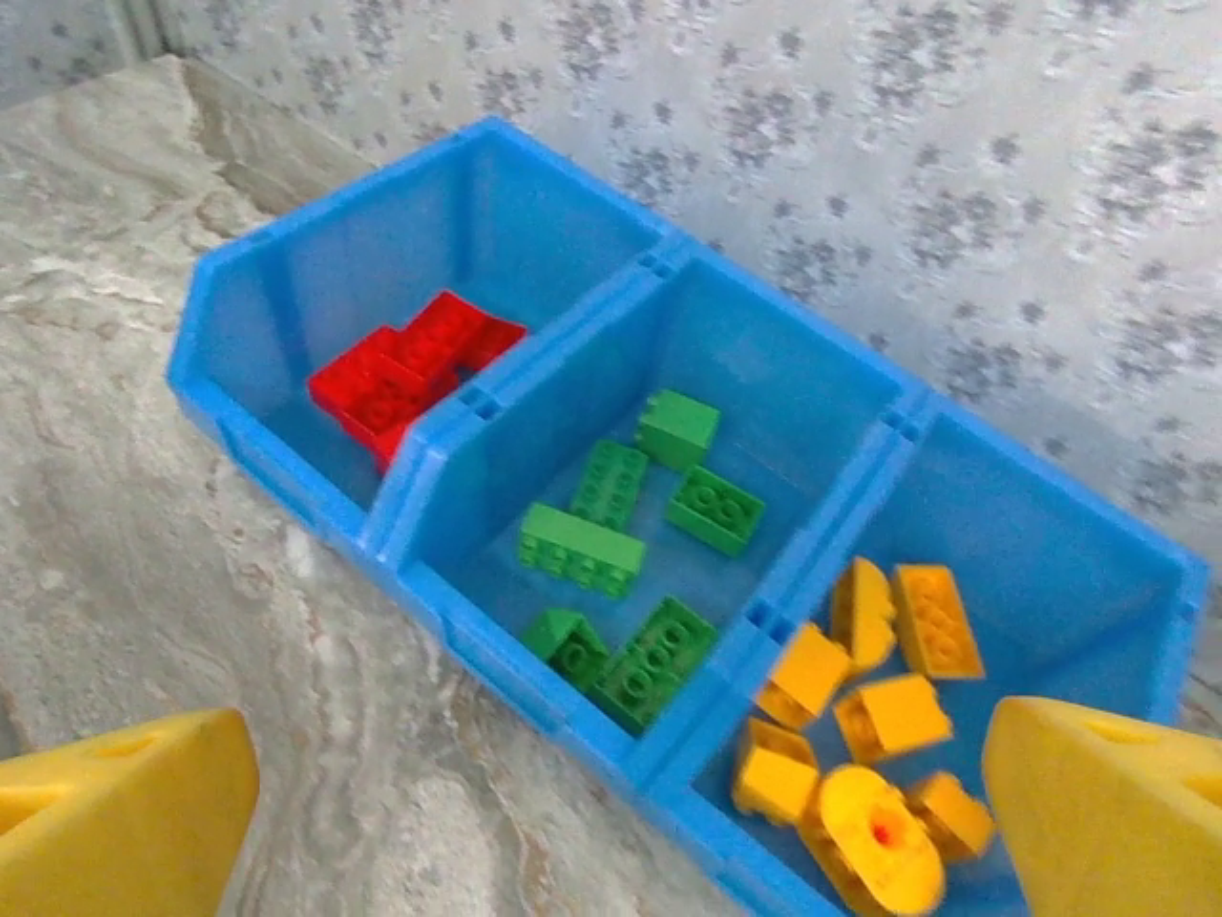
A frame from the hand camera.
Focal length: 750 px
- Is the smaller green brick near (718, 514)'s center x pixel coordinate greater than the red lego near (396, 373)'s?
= yes
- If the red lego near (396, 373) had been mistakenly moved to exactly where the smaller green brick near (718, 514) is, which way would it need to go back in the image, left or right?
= left
